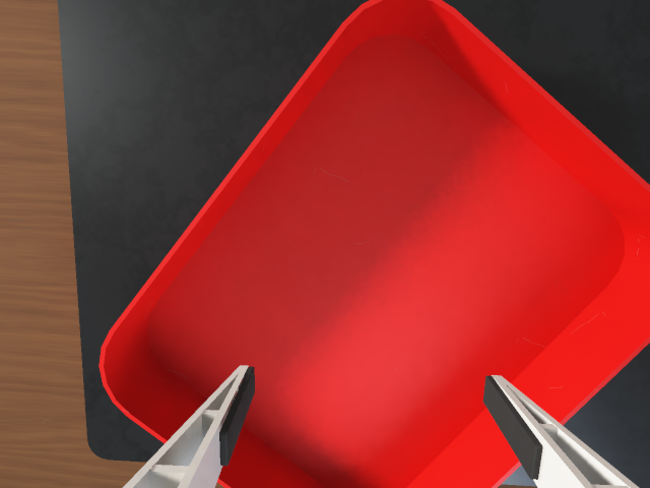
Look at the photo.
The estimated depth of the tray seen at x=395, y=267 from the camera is 22.9 cm.
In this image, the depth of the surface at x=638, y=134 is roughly 21.5 cm.
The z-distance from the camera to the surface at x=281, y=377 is 24.3 cm.
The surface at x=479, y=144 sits 21.5 cm from the camera.
